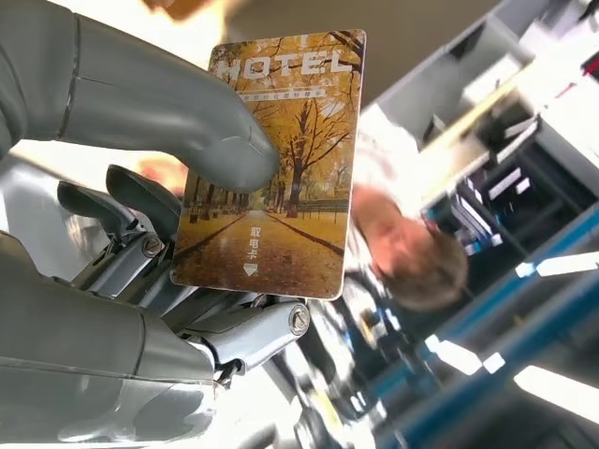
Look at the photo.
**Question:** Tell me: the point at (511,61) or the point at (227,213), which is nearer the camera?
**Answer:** The point at (227,213).

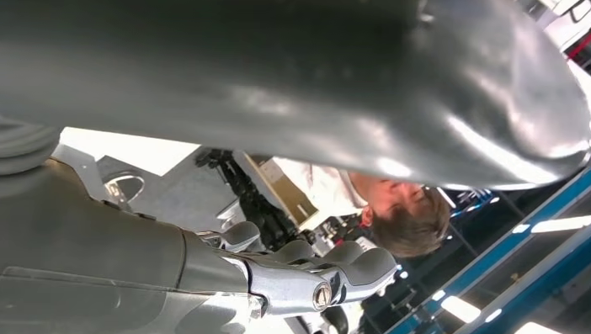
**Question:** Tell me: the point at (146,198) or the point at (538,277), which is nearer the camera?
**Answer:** The point at (146,198).

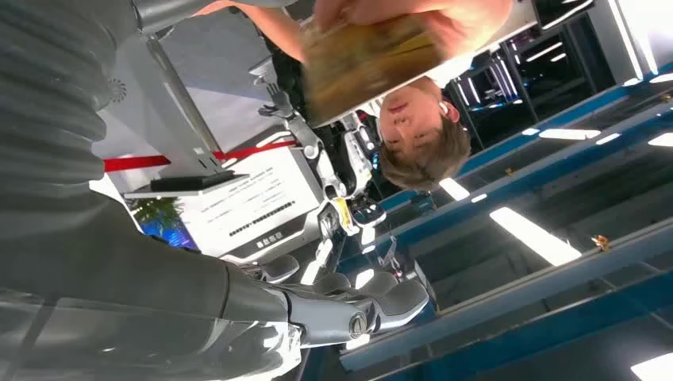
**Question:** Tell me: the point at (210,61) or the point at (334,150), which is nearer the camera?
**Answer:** The point at (334,150).

